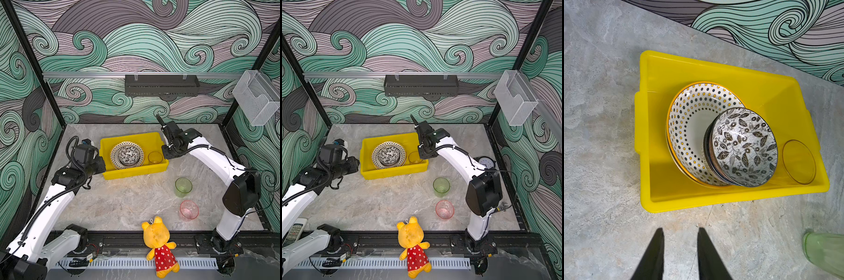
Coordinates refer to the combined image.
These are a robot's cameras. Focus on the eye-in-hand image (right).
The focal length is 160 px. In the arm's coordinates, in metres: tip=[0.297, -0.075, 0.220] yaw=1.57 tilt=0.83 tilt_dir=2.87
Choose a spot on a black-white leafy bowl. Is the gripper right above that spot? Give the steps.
Black-white leafy bowl: at (743, 145)
Where the gripper would land: (645, 212)
Gap right in the image ≈ 0.160 m
Gap up in the image ≈ 0.107 m
Image right, in the arm's axes = (cos(yaw), sin(yaw)) = (cos(1.57), sin(1.57)) = (0.001, 1.000)
Image up, in the arm's axes = (-sin(yaw), cos(yaw)) = (-1.000, 0.001)
Move = gap right × image right + gap up × image up = 0.160 × (0.001, 1.000) + 0.107 × (-1.000, 0.001) = (-0.107, 0.160) m
New position = tip + move = (0.297, -0.075) + (-0.107, 0.160) = (0.190, 0.085) m
Distance to move = √((-0.107)² + 0.160²) = 0.192 m
Lined up (within 0.02 m)? 0.192 ≥ 0.02, so no
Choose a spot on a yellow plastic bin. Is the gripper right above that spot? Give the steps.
Yellow plastic bin: at (701, 68)
Where the gripper would land: (645, 212)
Gap right in the image ≈ 0.080 m
Gap up in the image ≈ 0.243 m
Image right, in the arm's axes = (cos(yaw), sin(yaw)) = (cos(1.57), sin(1.57)) = (0.001, 1.000)
Image up, in the arm's axes = (-sin(yaw), cos(yaw)) = (-1.000, 0.001)
Move = gap right × image right + gap up × image up = 0.080 × (0.001, 1.000) + 0.243 × (-1.000, 0.001) = (-0.243, 0.080) m
New position = tip + move = (0.297, -0.075) + (-0.243, 0.080) = (0.054, 0.005) m
Distance to move = √((-0.243)² + 0.080²) = 0.256 m
Lined up (within 0.02 m)? 0.256 ≥ 0.02, so no
